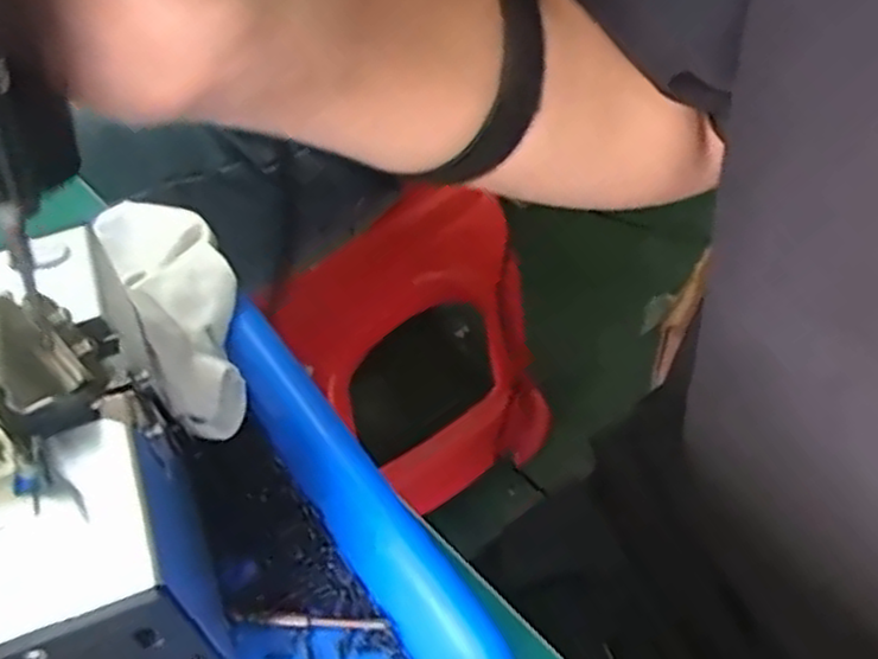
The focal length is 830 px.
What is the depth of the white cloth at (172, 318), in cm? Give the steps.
Edges: (131, 200), (233, 436)
Real size ≈ 9.2 cm
Size in pixels = √((233 - 131)² + (436 - 200)²) = 257 px
Depth = focal length × real size / size in pixels = 830 × 9.2 / 257 = 29.7 cm
